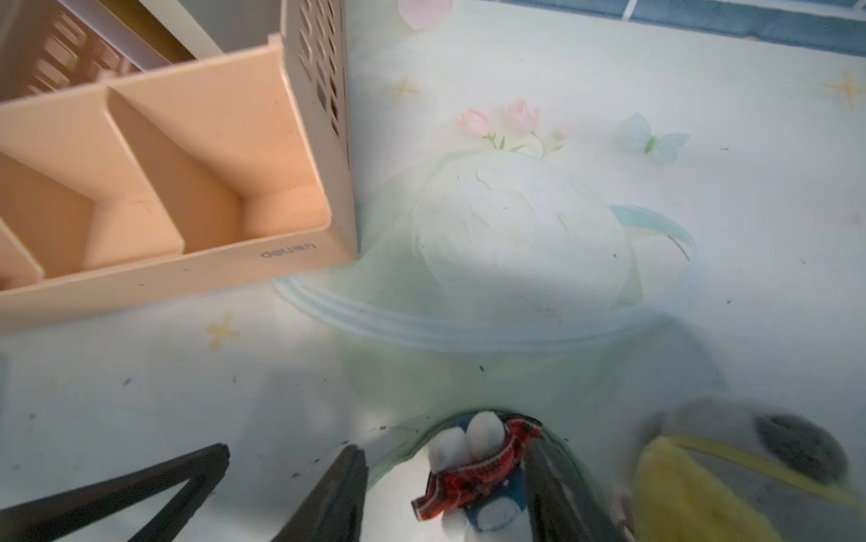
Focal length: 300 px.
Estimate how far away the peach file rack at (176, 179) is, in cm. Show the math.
Actual size ≈ 11.4 cm
Edges: (151, 71), (196, 292)
Size in the image = √((196 − 151)² + (292 − 71)²) = 226 px
Distance = focal length × actual size ÷ size in the image = 300 × 11.4 ÷ 226 = 15.1 cm
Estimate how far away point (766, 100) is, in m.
0.230
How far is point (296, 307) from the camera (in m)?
0.200
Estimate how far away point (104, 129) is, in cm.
14.7
